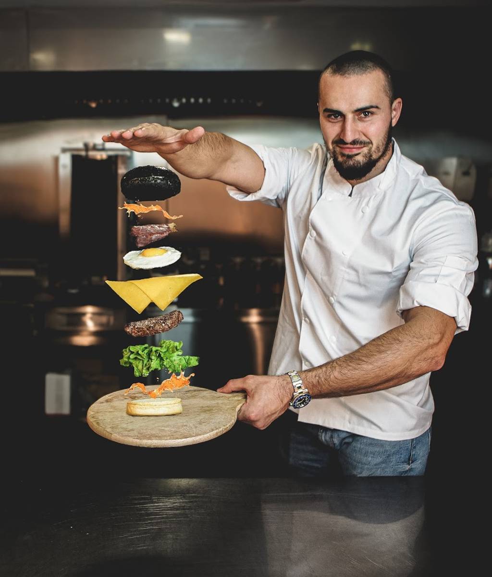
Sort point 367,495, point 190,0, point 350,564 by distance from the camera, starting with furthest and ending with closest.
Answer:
point 190,0 → point 367,495 → point 350,564

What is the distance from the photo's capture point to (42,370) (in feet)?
12.6

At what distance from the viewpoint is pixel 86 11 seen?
12.7 ft

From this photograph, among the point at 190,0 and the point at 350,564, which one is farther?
the point at 190,0

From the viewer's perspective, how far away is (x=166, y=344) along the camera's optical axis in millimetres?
1660

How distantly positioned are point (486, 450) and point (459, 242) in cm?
209

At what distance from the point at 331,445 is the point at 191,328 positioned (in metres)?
1.85

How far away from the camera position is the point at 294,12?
3.84 metres

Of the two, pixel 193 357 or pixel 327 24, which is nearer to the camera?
pixel 193 357

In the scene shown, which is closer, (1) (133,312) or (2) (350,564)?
(2) (350,564)

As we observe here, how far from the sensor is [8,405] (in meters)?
3.79

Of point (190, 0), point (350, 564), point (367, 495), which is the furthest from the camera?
point (190, 0)

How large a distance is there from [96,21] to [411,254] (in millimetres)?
2926

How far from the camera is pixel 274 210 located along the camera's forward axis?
14.0 ft

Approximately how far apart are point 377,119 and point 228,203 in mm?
2567

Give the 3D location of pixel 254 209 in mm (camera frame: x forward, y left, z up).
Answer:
(4309, -62, 547)

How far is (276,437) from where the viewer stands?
10.9ft

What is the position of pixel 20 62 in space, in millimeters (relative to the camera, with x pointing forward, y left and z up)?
(3947, 1427, 1430)

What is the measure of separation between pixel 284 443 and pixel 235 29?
108 inches

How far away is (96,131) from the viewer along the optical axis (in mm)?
4238

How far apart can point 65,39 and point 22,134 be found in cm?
75

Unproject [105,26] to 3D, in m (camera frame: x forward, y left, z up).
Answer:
(3.86, 0.87, 1.63)

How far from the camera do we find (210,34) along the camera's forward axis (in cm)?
387
